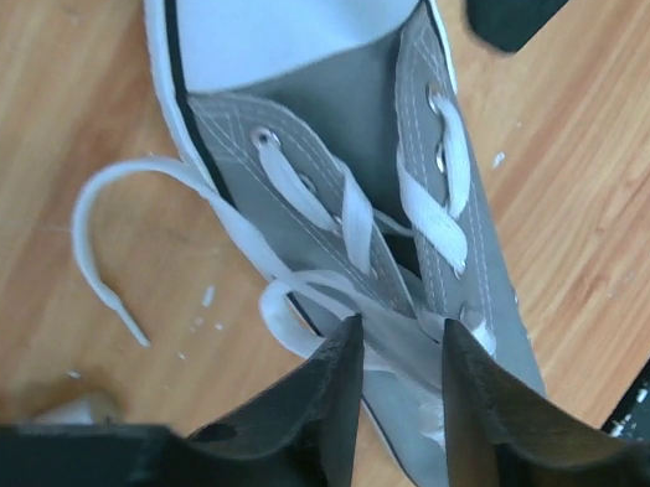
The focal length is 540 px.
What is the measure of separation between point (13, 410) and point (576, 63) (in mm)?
252

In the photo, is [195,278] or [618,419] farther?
[618,419]

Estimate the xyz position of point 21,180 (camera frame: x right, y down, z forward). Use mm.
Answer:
(-96, -20, 190)

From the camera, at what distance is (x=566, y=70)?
20.5 centimetres

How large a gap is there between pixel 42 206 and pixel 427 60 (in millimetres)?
134

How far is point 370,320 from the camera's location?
0.154 meters

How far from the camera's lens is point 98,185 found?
0.193 metres

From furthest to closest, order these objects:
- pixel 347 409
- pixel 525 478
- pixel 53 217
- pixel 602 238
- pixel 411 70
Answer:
1. pixel 602 238
2. pixel 53 217
3. pixel 411 70
4. pixel 347 409
5. pixel 525 478

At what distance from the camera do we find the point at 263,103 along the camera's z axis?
15.1 centimetres

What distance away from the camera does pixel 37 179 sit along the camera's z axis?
19.0cm

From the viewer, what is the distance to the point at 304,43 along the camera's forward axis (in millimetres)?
145

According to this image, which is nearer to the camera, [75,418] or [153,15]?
[153,15]

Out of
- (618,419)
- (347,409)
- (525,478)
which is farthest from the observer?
(618,419)

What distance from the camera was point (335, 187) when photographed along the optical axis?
152mm

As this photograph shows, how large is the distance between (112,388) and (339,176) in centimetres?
12.9

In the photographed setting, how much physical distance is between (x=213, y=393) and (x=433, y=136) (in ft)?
0.453

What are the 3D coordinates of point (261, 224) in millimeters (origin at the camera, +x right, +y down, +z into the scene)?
(-18, -5, 161)

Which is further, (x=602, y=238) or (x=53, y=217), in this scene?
(x=602, y=238)

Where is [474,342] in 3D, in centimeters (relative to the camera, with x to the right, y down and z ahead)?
(3.4, 2.3, 11.9)

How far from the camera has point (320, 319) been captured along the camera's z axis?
167 mm

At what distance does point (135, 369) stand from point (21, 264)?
54 mm

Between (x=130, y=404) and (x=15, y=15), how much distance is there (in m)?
0.137

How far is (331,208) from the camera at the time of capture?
15.5cm
